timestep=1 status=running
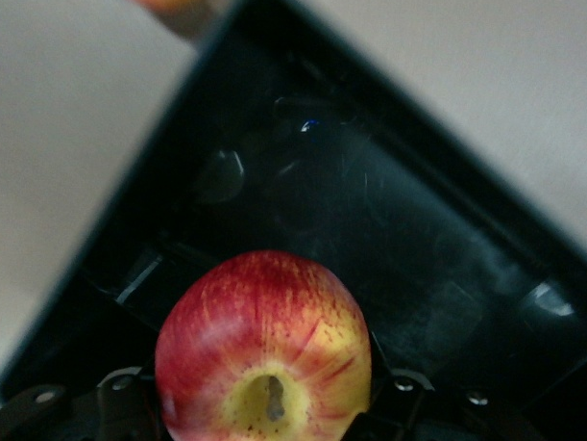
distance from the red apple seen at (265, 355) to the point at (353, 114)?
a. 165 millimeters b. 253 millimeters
a
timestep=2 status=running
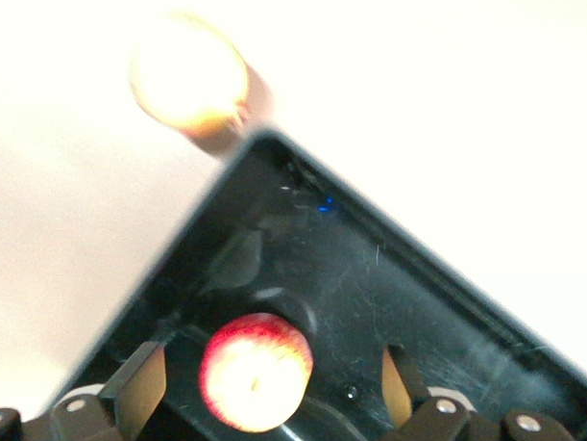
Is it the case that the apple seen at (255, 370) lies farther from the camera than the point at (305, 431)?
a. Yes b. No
b
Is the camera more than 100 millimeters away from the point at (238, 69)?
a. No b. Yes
b
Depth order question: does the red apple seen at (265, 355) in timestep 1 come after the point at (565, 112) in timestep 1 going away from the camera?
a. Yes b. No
b
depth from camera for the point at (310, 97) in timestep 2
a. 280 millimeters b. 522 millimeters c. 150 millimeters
a
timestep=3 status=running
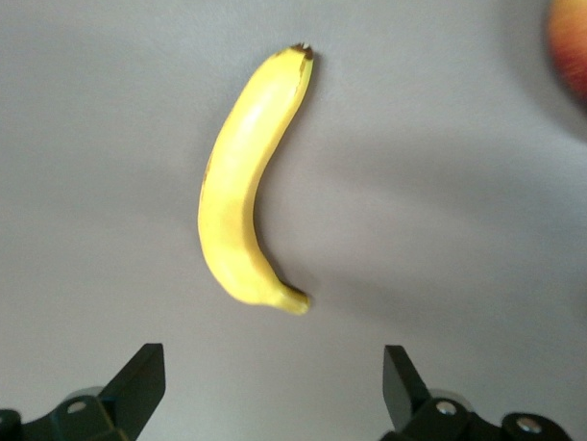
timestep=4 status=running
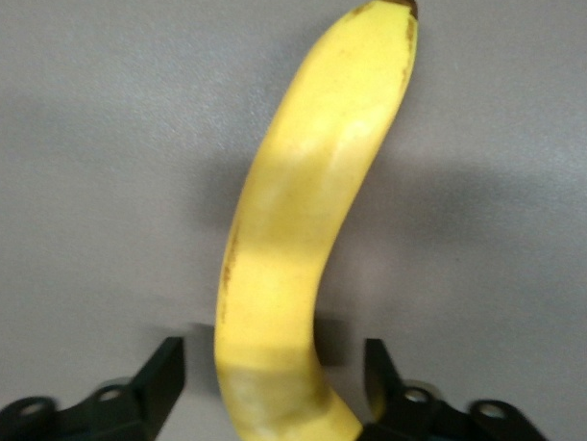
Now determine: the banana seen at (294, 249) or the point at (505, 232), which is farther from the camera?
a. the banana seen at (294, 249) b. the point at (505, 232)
b
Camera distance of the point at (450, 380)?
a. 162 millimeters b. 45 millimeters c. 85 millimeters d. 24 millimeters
a
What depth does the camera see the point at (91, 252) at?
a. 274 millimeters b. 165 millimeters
b
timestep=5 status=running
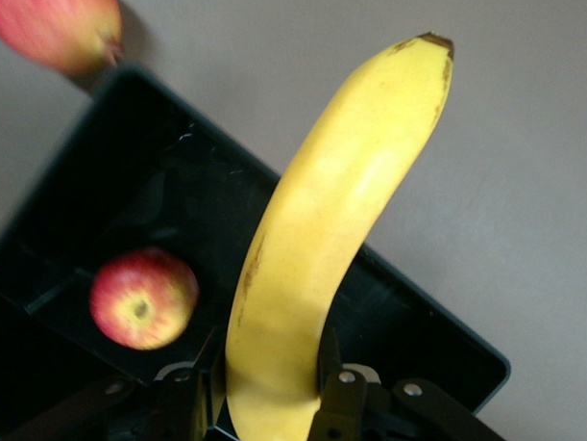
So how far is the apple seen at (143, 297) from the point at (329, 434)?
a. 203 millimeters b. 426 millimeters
a
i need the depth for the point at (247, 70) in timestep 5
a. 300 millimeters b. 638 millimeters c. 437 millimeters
a
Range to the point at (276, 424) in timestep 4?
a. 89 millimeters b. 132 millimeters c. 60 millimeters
b
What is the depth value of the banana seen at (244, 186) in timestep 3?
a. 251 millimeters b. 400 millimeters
a
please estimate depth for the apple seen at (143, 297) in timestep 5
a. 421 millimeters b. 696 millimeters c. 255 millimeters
c
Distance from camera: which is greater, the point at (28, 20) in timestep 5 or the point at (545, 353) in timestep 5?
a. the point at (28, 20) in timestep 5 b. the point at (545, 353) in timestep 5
b
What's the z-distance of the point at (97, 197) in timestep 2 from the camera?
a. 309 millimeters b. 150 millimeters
a
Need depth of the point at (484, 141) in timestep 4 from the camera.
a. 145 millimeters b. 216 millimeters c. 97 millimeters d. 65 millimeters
a
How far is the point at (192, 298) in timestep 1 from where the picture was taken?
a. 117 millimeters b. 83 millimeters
a
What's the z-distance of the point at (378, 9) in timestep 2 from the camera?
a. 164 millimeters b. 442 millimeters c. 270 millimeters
c
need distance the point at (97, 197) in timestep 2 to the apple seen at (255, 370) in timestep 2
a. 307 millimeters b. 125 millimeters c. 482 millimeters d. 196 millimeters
d
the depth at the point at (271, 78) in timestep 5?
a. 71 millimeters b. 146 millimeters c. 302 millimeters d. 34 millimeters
c
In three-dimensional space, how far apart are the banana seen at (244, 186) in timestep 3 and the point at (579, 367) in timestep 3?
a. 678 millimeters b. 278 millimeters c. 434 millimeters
b
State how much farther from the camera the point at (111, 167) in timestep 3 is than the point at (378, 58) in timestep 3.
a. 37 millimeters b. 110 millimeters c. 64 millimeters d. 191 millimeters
c
